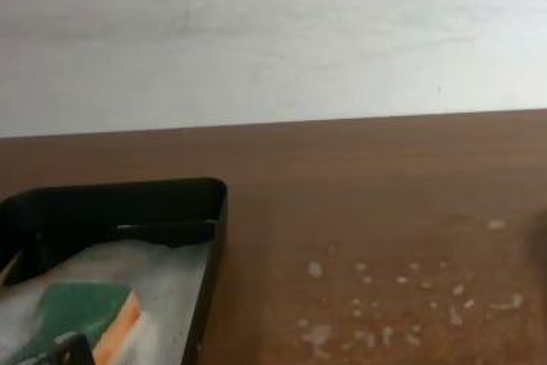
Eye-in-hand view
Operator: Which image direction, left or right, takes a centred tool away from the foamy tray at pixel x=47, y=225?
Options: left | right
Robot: right
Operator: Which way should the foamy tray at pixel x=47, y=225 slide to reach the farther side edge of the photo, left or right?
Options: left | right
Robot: right
